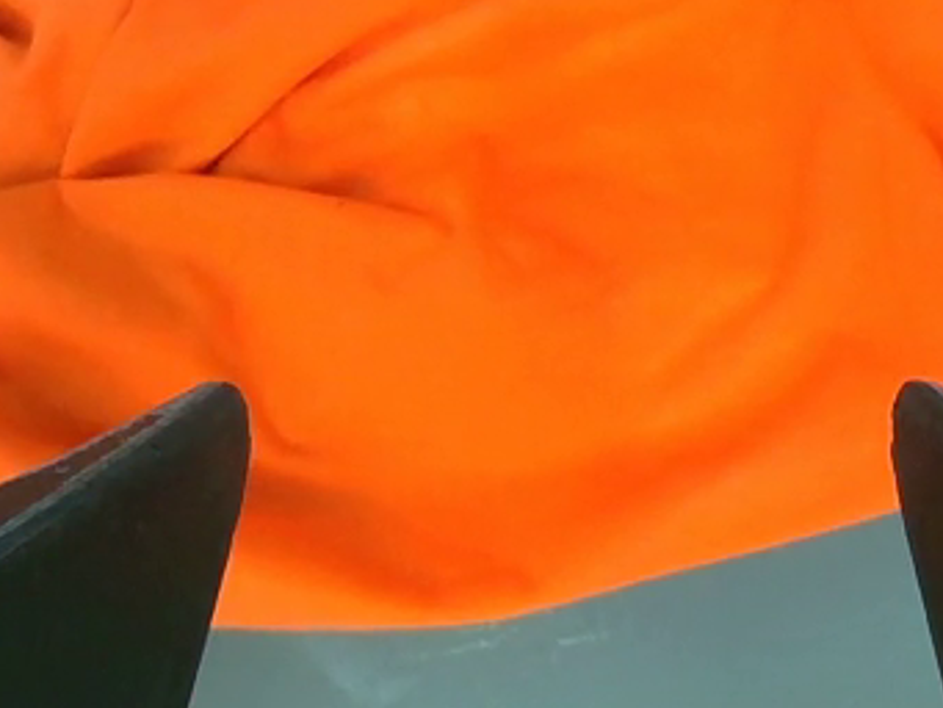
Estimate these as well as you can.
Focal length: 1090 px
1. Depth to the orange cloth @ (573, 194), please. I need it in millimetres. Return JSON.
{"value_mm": 320}
